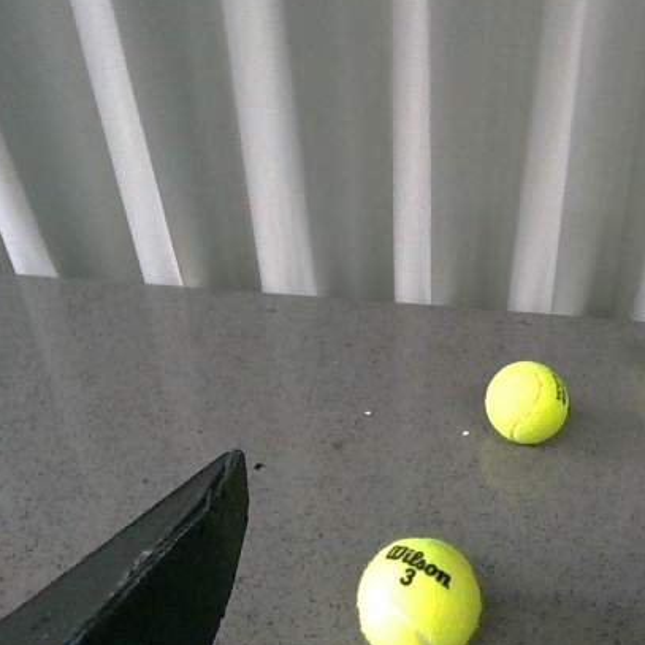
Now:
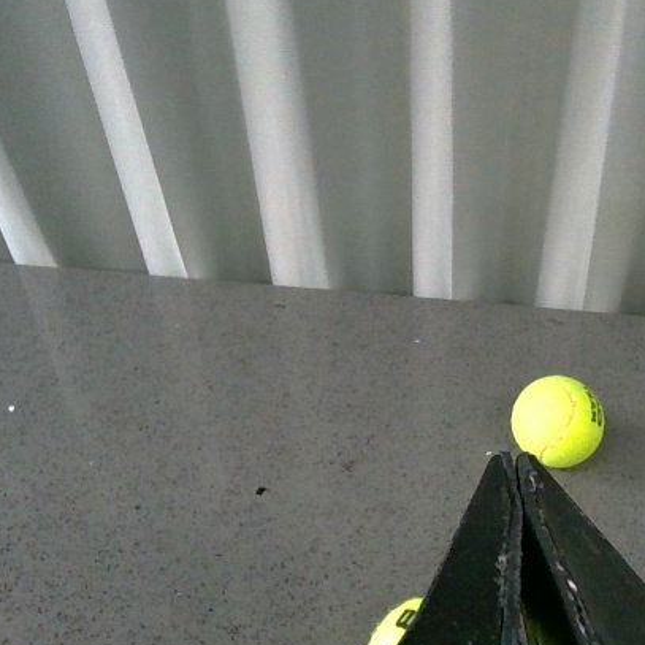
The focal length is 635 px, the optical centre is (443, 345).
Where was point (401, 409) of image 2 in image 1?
[385, 397]
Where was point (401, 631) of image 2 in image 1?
[391, 563]
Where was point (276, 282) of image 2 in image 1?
[266, 290]
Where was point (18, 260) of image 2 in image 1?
[18, 270]
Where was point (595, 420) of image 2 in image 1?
[559, 399]
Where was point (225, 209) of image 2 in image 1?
[219, 221]
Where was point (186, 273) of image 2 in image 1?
[181, 281]
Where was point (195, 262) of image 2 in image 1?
[190, 270]
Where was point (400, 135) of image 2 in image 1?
[382, 152]
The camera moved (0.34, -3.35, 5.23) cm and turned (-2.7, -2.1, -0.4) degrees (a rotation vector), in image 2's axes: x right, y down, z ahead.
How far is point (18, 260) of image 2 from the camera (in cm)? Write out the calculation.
In image 1: (18, 270)
Lens distortion: small
Without the rotation = (18, 270) rotated by (2.7, 2.1, 0.4) degrees = (49, 239)
Parallax in x = 49 - 18 = 31 px
Pixels from centre = 49 - 443 = -394 px
Depth = (focal length * move right - pixels from centre * move ahead) / parallax = (635 * 0.34 - (-394) * 5.23) / 31 = (215.9 - (-2060.62)) / 31 = 2276.52 / 31 = 73.4 cm
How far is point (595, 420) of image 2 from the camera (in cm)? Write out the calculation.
In image 1: (559, 399)
Lens distortion: small
Without the rotation = (559, 399) rotated by (2.7, 2.1, 0.4) degrees = (583, 370)
Parallax in y = 370 - 420 = -50 px
Pixels from centre = 370 - 345 = 25 px
Depth = (focal length * move down - pixels from centre * move ahead) / parallax = (635 * (-3.35) - 25 * 5.23) / (-50) = (-2127.25 - 130.75) / (-50) = -2258 / (-50) = 45.2 cm
